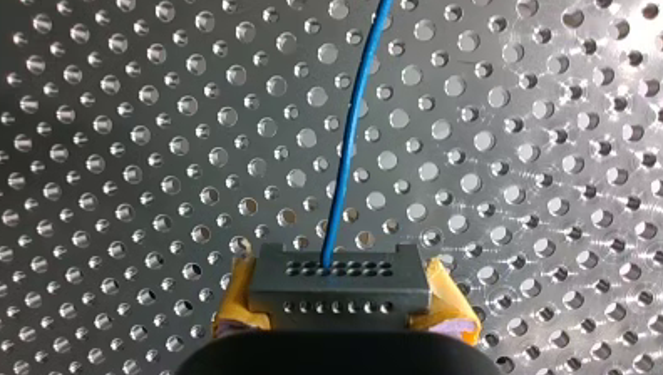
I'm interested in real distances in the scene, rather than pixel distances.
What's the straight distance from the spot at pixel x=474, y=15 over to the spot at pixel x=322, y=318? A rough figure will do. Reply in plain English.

Roughly 168 millimeters.

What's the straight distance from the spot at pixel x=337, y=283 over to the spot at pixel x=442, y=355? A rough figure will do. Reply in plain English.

Roughly 41 millimeters.

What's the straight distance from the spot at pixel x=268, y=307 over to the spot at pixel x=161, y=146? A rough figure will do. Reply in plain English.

Roughly 159 millimeters.

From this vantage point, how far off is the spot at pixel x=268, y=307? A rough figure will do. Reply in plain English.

Approximately 115 millimeters.

